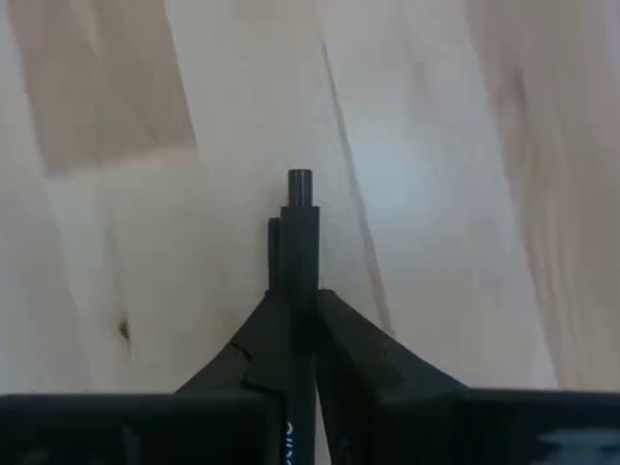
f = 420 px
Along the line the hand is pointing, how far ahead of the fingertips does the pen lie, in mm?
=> 13 mm
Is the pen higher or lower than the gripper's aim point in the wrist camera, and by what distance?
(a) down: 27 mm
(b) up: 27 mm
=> b
